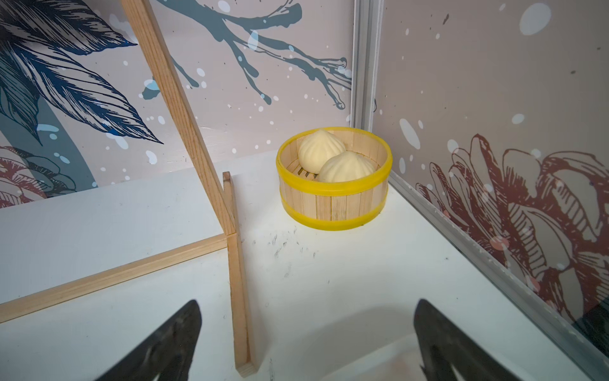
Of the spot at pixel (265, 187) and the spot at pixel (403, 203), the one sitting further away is the spot at pixel (265, 187).
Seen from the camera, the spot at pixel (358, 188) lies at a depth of 10 in.
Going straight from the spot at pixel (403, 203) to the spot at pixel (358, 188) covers 4 in.
